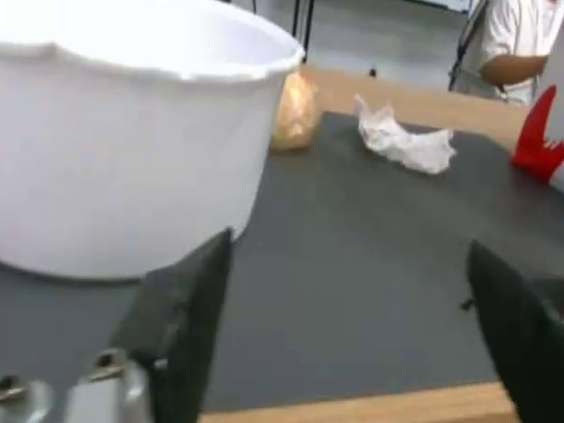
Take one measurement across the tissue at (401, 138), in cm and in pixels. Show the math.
Physical size ≈ 9.8 cm
Edge pixels: (359, 122), (450, 157)
Apparent size = √((450 − 359)² + (157 − 122)²) = 97 px
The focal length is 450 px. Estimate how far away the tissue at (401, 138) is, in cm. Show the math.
Depth = focal length × physical size ÷ apparent size = 450 × 9.8 ÷ 97 = 45.5 cm
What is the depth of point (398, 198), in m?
0.40
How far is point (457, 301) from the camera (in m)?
0.29
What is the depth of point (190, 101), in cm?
20.8
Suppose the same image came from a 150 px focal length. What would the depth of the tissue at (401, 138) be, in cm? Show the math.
Depth = focal length × physical size ÷ apparent size = 150 × 9.8 ÷ 97 = 15.2 cm
